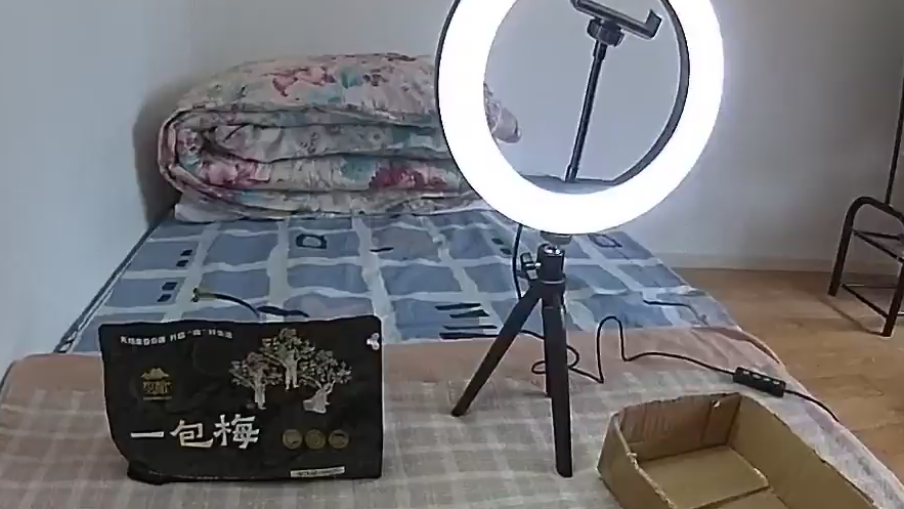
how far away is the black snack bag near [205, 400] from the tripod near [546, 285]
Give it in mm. Around 309 mm, point to point.
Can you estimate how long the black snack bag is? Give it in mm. Maybe 235 mm.
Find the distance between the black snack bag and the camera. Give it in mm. It's 513 mm away.
